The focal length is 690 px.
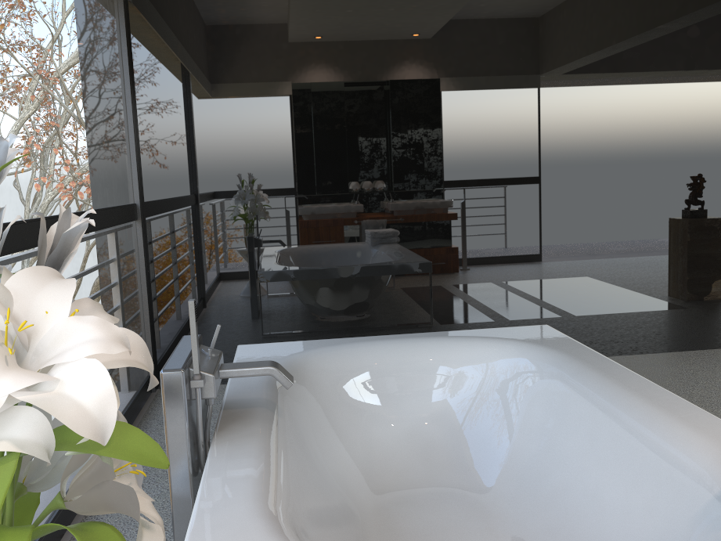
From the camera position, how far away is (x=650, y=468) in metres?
1.79

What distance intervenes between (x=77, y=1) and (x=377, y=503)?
17.0ft

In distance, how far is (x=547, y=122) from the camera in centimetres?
409

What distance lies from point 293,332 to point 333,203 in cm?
79

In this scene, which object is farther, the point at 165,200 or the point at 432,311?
the point at 432,311

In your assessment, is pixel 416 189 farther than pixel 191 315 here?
Yes

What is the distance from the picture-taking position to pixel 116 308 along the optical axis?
18.6 ft

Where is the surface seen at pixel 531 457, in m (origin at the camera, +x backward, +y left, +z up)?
(-2.40, -0.59, -0.64)

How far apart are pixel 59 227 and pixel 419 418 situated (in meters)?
2.17

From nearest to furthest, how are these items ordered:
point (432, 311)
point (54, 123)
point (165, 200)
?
point (165, 200)
point (432, 311)
point (54, 123)

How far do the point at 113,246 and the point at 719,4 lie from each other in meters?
4.67

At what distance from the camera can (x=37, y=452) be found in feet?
2.04

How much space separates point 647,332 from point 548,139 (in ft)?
4.44

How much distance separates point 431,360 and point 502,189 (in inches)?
66.0

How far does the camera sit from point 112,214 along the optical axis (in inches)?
129

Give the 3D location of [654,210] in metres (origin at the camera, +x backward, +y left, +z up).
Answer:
(-4.23, -1.79, 0.37)

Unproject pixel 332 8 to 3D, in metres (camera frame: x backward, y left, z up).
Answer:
(-3.87, 0.16, 1.47)

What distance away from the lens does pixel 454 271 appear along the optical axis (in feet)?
13.6

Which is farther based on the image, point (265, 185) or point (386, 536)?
point (265, 185)

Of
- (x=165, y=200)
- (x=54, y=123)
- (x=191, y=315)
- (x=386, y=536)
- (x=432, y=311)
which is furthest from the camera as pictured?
(x=54, y=123)

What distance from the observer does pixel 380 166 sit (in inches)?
158

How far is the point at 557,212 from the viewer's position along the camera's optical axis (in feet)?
13.7

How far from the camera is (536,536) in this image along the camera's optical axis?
212 cm
